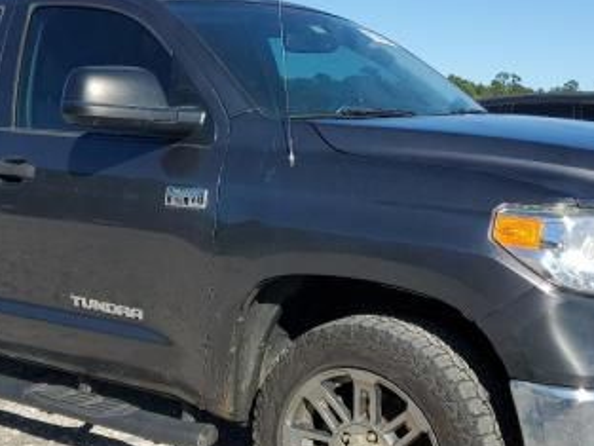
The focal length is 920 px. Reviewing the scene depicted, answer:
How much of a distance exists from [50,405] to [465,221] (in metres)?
1.86

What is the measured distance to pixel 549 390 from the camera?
2657 mm

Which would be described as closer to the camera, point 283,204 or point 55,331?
point 283,204

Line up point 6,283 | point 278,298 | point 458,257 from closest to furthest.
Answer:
point 458,257 < point 278,298 < point 6,283

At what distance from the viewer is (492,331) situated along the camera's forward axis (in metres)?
2.71

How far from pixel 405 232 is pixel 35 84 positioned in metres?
1.88

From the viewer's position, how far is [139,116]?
10.3 feet

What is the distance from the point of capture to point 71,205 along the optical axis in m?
3.53

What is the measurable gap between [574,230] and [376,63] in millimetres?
1717

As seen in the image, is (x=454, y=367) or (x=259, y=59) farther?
(x=259, y=59)

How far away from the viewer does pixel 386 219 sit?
9.37 ft

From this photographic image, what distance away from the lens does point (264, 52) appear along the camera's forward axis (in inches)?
143

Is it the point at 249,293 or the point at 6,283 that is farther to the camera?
the point at 6,283

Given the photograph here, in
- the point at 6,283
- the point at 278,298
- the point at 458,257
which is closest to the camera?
the point at 458,257

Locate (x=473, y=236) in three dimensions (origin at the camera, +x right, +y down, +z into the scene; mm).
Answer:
(507, 40, 2714)

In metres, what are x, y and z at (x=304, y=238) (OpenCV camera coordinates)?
(0.02, 0.05, 2.99)

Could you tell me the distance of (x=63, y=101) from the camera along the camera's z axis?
123 inches

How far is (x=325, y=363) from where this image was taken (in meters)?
3.03

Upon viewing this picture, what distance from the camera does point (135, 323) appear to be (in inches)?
135

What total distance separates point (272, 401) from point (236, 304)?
358mm

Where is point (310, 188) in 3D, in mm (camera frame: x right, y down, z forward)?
(41, -109, 3023)

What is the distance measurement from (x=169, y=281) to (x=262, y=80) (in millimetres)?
823

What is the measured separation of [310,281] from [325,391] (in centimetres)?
38
